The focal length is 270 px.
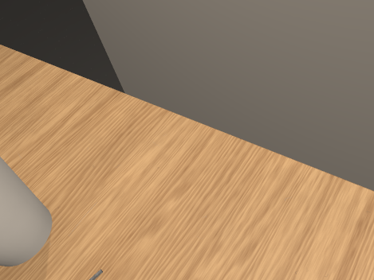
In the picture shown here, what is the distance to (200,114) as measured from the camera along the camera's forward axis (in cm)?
87.3

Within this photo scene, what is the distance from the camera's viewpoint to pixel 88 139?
316mm

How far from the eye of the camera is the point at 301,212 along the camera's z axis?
21.9cm

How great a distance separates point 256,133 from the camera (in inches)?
30.58

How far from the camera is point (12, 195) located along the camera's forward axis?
0.196 m

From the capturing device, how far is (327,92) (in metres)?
0.558

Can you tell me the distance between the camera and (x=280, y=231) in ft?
0.696

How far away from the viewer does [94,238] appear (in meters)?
0.234
